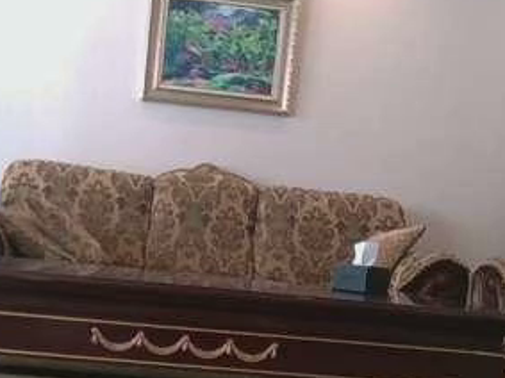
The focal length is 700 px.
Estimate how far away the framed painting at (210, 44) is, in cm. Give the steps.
True size ≈ 77.3 cm
Edge pixels: (151, 38), (295, 54)
Apparent size = √((295 - 151)² + (54 - 38)²) = 145 px
Depth = focal length × true size / apparent size = 700 × 77.3 / 145 = 373.2 cm
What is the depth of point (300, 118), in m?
3.80
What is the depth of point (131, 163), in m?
3.77
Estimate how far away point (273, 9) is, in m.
3.74
